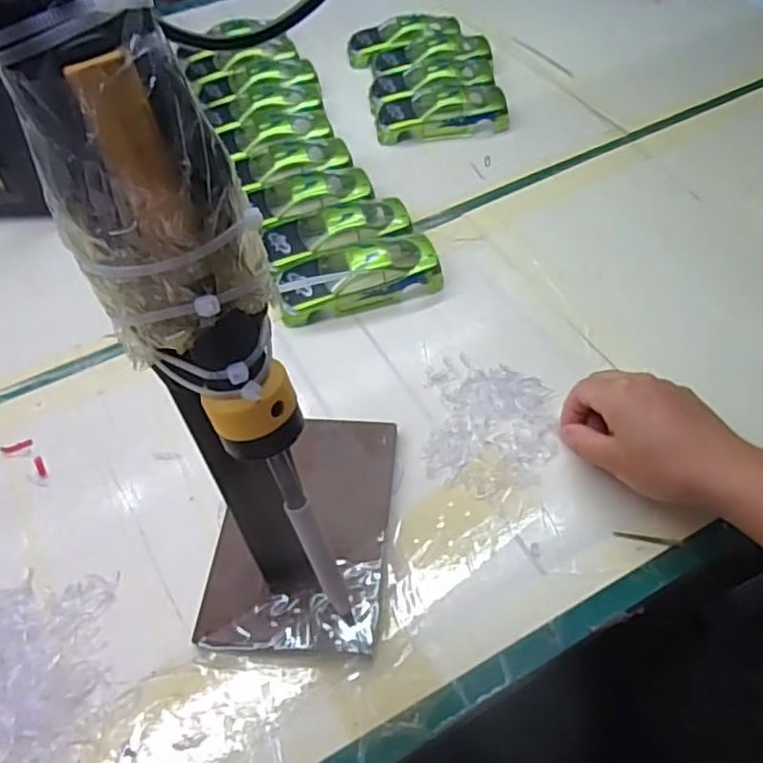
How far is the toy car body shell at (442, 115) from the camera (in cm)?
64.7
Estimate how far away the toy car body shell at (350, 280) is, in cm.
51.6
